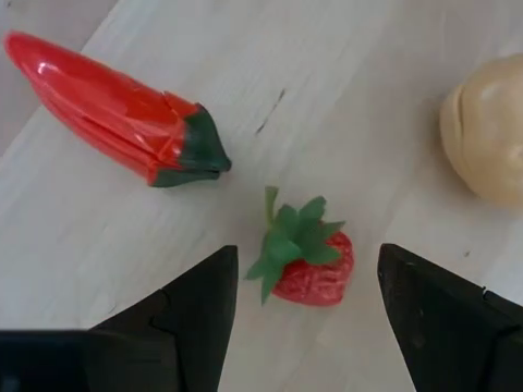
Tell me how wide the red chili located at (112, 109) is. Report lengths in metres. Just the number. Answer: 0.025
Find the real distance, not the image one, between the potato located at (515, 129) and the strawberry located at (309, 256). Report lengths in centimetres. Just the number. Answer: 8.0
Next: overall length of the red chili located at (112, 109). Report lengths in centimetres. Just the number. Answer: 6.5
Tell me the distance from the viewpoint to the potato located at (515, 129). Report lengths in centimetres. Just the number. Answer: 11.5
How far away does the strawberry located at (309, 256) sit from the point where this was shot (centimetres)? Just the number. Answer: 11.0
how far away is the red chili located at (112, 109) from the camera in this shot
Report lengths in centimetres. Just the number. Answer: 10.5
